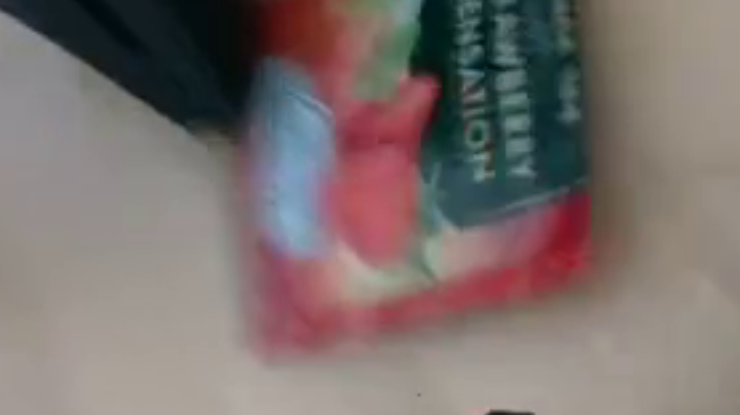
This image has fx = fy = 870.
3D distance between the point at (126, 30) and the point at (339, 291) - 60mm
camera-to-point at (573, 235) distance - 120mm
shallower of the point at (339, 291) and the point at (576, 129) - The point at (576, 129)
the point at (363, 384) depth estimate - 148mm
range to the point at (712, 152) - 109mm
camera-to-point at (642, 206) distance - 115mm
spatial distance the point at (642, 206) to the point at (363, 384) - 59mm
